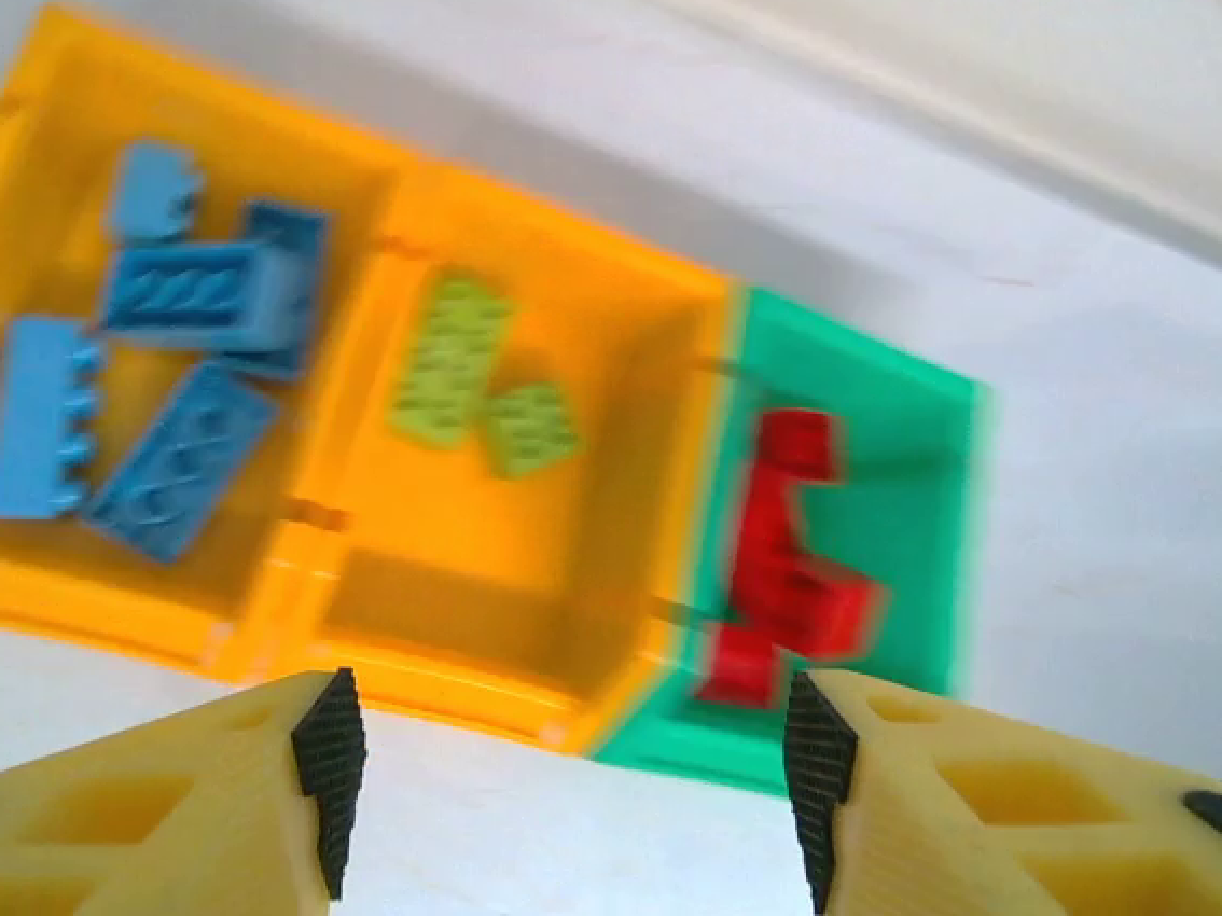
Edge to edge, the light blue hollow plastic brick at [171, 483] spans 3.1 cm.
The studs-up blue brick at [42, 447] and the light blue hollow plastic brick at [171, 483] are 3.9 cm apart.
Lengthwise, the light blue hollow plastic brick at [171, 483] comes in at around 6.3 cm.
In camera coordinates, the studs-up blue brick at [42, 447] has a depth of 26.1 cm.
